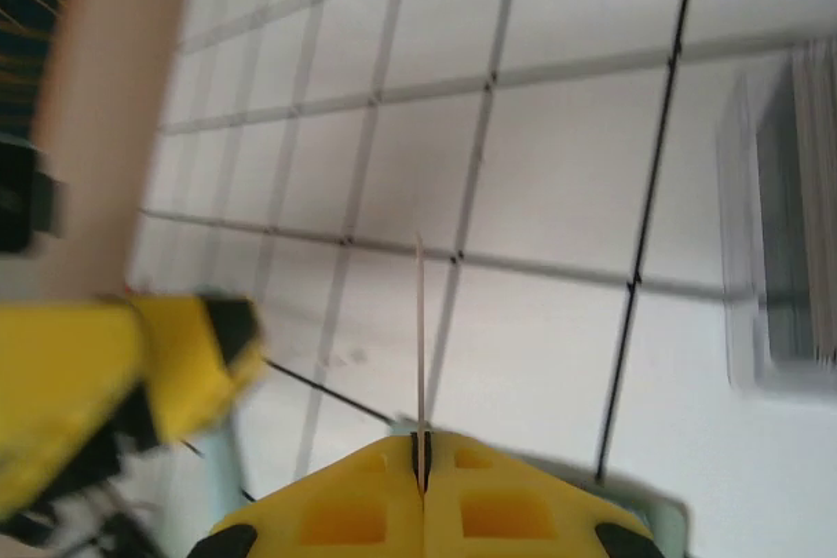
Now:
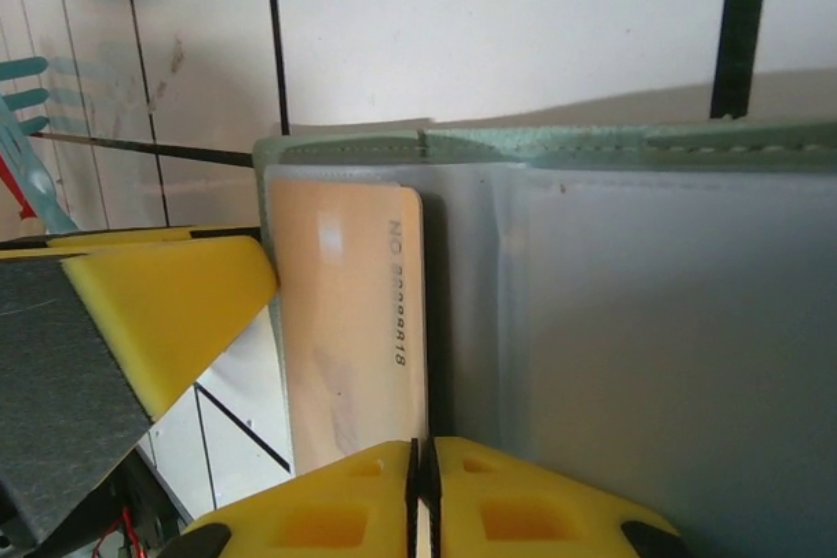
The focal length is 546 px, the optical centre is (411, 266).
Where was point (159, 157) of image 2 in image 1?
[323, 394]
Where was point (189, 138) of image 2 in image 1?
[351, 395]
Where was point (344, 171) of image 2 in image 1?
hidden
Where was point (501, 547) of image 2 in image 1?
on the gripper
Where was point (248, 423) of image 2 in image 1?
out of view
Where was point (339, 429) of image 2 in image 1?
out of view
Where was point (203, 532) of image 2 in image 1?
on the gripper
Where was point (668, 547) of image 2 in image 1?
on the gripper
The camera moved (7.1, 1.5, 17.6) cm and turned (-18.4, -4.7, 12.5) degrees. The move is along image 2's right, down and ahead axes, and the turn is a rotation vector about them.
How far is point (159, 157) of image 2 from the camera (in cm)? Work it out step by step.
Match in image 1: (323, 394)
Lens distortion: small
Corrected for the turn = (323, 394) rotated by (18.4, 4.7, -12.5) degrees = (380, 228)
Parallax in x = 380 - 159 = 221 px
Pixels from centre = 380 - 411 = -31 px
Depth = (focal length × move right - pixels from centre × move ahead) / parallax = (546 × 7.1 - (-31) × 17.6) / 221 = (3876.6 - (-545.6)) / 221 = 4422.2 / 221 = 20.0 cm
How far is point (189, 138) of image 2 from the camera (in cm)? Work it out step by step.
Match in image 1: (351, 395)
Lens distortion: small
Corrected for the turn = (351, 395) rotated by (18.4, 4.7, -12.5) degrees = (407, 223)
Parallax in x = 407 - 189 = 218 px
Pixels from centre = 407 - 411 = -4 px
Depth = (focal length × move right - pixels from centre × move ahead) / parallax = (546 × 7.1 - (-4) × 17.6) / 218 = (3876.6 - (-70.4)) / 218 = 3947 / 218 = 18.1 cm
